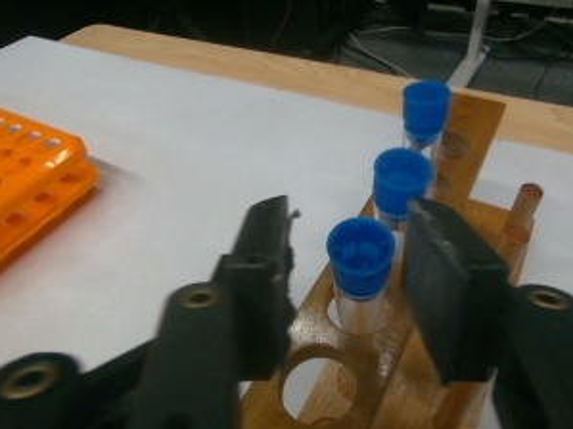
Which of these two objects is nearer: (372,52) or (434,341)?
(434,341)

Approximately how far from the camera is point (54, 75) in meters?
0.475

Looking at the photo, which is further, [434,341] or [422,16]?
[422,16]

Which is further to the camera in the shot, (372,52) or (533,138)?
(372,52)

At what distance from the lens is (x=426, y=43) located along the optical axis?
1.746 metres

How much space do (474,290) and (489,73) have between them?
1.706 m

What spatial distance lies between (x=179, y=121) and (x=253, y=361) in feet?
1.090

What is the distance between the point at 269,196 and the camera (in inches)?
11.76

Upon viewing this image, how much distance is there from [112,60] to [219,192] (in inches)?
11.29

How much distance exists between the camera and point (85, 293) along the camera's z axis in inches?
10.18

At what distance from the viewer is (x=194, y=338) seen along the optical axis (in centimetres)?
6.2

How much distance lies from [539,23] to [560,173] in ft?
6.037

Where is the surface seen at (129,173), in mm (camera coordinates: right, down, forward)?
(-125, -33, 337)

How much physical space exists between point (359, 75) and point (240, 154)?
185mm

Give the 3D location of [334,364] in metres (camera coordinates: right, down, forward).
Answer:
(0.022, 0.070, 0.193)

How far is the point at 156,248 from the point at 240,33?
1450 mm

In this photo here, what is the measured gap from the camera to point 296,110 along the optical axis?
1.216 feet

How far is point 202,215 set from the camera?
294 mm

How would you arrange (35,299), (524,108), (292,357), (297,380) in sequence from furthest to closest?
(524,108) > (35,299) > (297,380) > (292,357)

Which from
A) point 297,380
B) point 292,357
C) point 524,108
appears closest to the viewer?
point 292,357

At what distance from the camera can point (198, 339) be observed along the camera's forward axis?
62 millimetres

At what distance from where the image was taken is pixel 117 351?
22.9cm

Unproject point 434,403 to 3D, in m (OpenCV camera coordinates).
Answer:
(0.063, 0.081, 0.176)
